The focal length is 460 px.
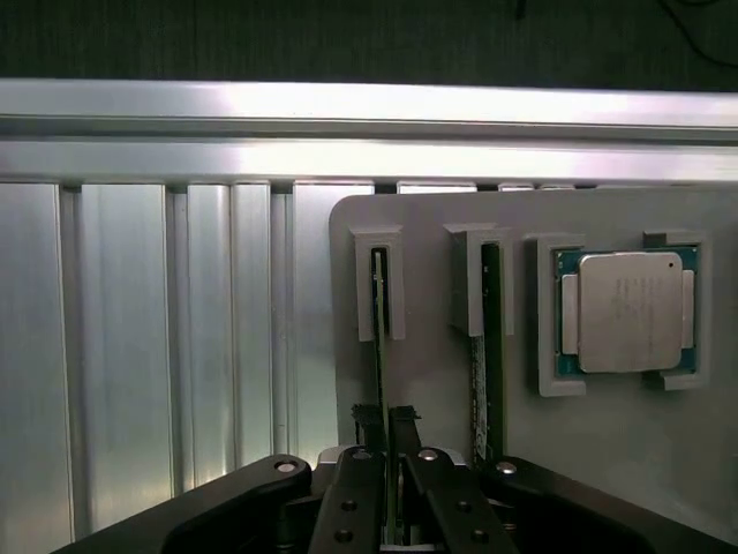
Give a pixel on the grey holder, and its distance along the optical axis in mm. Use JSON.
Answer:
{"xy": [610, 462], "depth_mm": 175}

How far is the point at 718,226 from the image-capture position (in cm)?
17.3

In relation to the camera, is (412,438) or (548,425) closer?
(412,438)

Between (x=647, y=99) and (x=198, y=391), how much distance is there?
209 millimetres

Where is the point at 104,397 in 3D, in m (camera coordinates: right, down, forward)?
(-0.102, 0.045, 0.174)

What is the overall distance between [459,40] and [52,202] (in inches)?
39.50

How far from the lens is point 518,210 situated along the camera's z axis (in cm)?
16.9

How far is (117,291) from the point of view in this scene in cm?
17.2

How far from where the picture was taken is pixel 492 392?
0.152 m

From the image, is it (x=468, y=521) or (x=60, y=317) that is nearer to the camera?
(x=468, y=521)

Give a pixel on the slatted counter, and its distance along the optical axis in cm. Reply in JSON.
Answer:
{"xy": [138, 345], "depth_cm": 17.4}

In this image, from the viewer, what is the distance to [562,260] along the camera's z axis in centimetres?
15.9

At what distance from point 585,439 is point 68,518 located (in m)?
0.204

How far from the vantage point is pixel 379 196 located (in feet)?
0.550

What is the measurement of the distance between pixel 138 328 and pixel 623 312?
17.8 centimetres

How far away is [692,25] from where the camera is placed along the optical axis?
1.012 metres

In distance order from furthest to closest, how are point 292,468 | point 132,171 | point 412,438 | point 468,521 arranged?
point 132,171, point 412,438, point 292,468, point 468,521

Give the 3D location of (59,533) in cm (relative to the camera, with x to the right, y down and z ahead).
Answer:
(-12.1, 9.9, 17.6)

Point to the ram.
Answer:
(378,357)

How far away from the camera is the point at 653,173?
0.178 m
